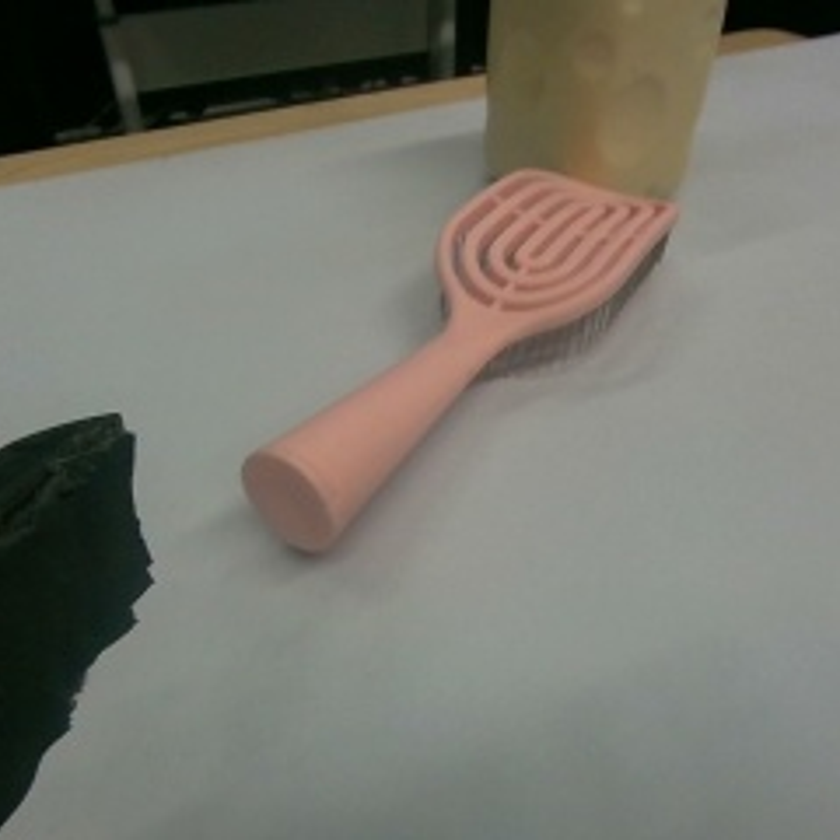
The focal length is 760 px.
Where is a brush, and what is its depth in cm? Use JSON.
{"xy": [551, 243], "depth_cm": 29.0}
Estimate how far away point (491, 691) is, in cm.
18.4
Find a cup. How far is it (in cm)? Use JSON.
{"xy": [596, 61], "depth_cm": 31.1}
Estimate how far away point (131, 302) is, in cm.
30.9
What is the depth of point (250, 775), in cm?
16.7
